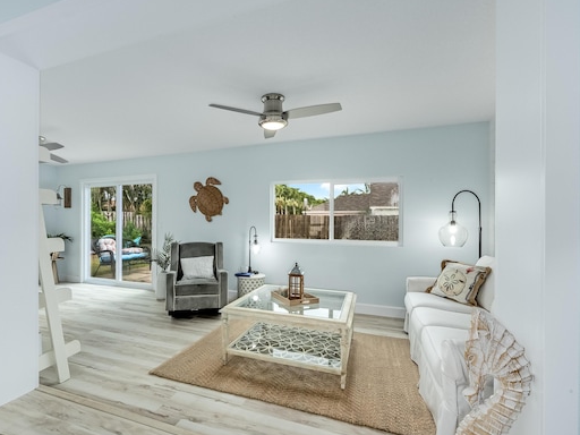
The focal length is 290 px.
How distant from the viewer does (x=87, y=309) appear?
3.80m

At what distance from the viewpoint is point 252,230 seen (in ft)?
15.1

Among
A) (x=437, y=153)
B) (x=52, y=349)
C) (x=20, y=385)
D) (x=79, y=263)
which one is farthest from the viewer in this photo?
(x=79, y=263)

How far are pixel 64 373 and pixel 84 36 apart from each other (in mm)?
2274

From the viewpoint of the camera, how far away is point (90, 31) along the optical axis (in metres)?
1.43

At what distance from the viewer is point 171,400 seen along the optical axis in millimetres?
1846

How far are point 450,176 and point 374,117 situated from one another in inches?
49.4

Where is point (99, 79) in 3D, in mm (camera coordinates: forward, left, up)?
(2363, 1638, 1174)

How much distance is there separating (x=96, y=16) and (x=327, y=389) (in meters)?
2.66

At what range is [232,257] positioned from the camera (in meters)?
4.68

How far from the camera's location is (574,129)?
80 centimetres

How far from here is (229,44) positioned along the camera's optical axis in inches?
77.8

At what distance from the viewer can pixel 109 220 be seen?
18.1ft

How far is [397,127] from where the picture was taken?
383 centimetres

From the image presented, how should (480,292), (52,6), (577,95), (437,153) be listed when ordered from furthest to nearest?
1. (437,153)
2. (480,292)
3. (52,6)
4. (577,95)

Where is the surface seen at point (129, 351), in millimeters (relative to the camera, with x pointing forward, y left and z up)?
(2547, 1515, -1264)

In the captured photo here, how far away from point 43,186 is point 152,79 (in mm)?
4982

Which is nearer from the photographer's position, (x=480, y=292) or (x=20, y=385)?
(x=20, y=385)

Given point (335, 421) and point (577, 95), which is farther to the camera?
point (335, 421)

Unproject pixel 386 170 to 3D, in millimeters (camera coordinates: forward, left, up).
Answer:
(4023, -1271, 622)

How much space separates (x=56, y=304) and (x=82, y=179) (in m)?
4.58

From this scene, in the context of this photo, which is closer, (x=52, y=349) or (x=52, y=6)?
(x=52, y=6)

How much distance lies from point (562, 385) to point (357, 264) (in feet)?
10.8
